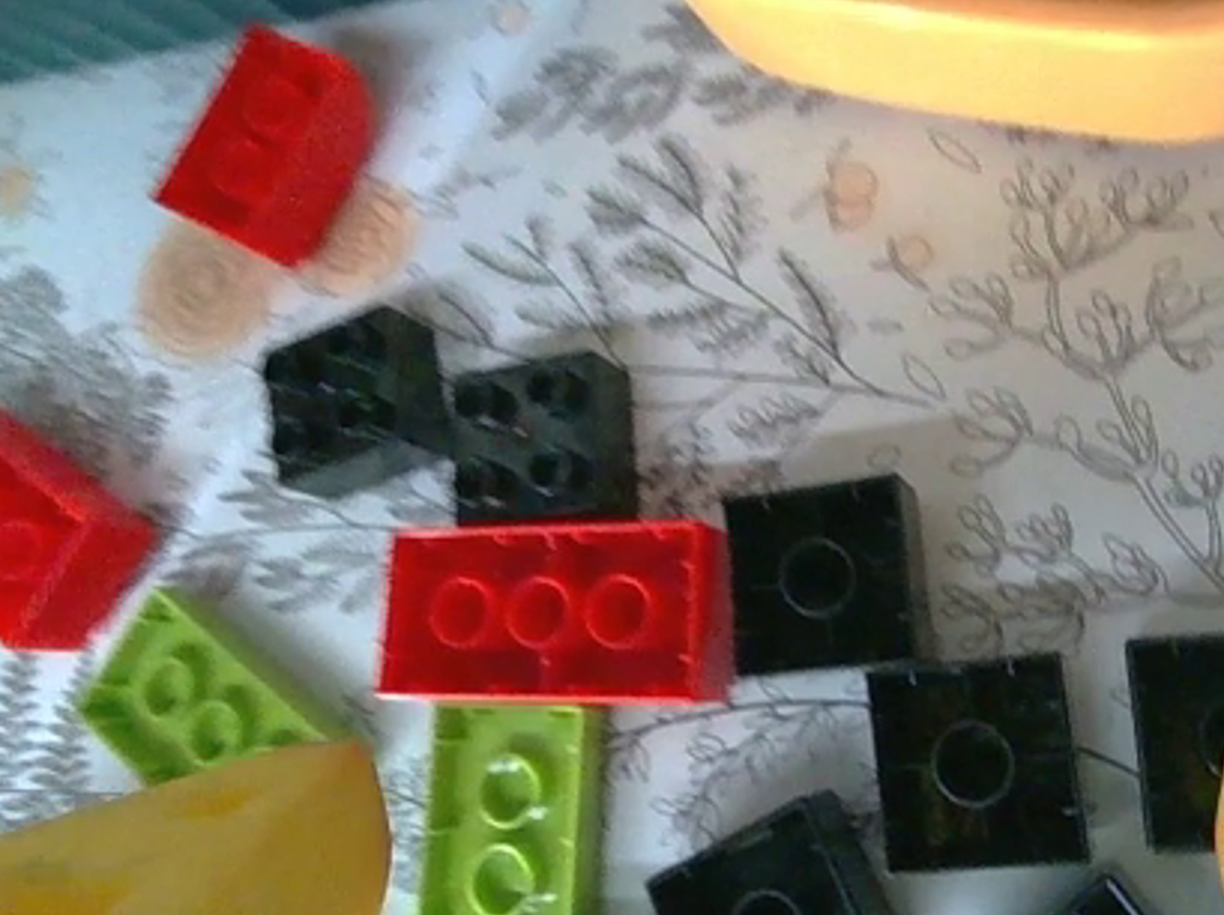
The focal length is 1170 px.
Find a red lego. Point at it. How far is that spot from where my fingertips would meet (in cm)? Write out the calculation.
Where the fingertips would meet: pixel (804, 796), depth ≈ 9.3 cm
Red lego: pixel (558, 611), depth ≈ 21.5 cm
Forward = object depth − fingertip depth = 21.5 − 9.3 = 12.2 cm
Right of the fingertips ≈ -4.4 cm
Down from the fingertips ≈ 1.2 cm
Distance = √(forward² + right² + down²) = √(12.2² + (-4.4)² + 1.2²) = 13.0 cm
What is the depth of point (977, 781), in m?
0.183
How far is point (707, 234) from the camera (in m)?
0.249
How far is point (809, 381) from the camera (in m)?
0.234
